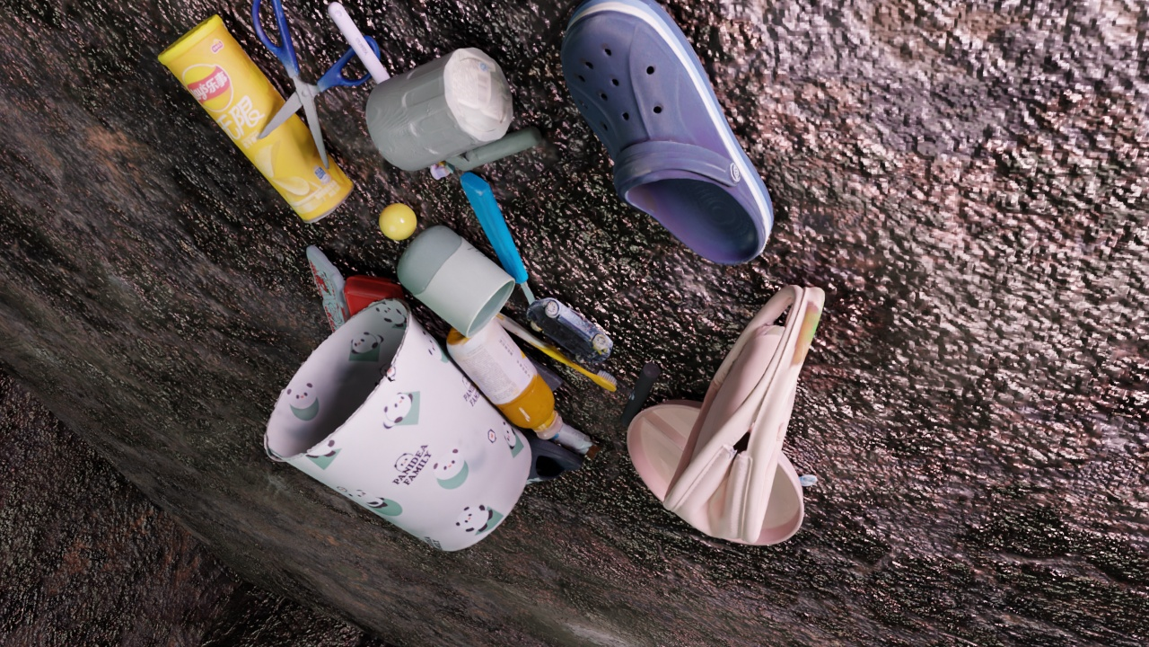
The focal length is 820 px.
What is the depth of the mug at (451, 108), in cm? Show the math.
Edges: (375, 146), (510, 87)
True span across the view ≈ 13.0 cm
Span in the image = √((510 - 375)² + (146 - 87)²) = 147 px
Distance from the camera = focal length × true span / span in the image = 820 × 13.0 / 147 = 72.5 cm
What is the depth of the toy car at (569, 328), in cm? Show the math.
Edges: (529, 304), (608, 357)
True span across the view ≈ 10.6 cm
Span in the image = √((608 - 529)² + (357 - 304)²) = 95 px
Distance from the camera = focal length × true span / span in the image = 820 × 10.6 / 95 = 91.5 cm
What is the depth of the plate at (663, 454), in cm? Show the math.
Edges: (628, 426), (800, 525)
True span across the view ≈ 23.8 cm
Span in the image = √((800 - 628)² + (525 - 426)²) = 198 px
Distance from the camera = focal length × true span / span in the image = 820 × 23.8 / 198 = 98.6 cm
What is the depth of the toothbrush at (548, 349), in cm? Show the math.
Edges: (496, 317), (616, 387)
True span across the view ≈ 16.6 cm
Span in the image = √((616 - 496)² + (387 - 317)²) = 139 px
Distance from the camera = focal length × true span / span in the image = 820 × 16.6 / 139 = 97.9 cm
